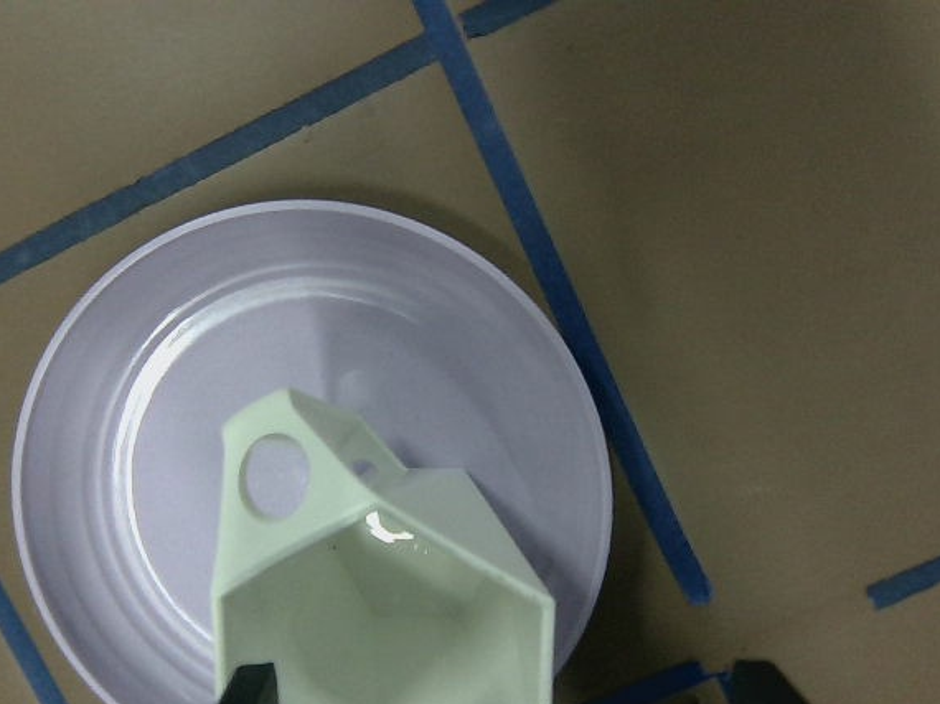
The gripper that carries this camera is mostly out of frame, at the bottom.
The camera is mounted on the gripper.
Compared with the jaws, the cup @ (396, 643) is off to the left.
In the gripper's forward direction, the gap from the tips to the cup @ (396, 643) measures 102 mm.
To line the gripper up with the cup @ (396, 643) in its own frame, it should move 31 mm to the left and 39 mm down.
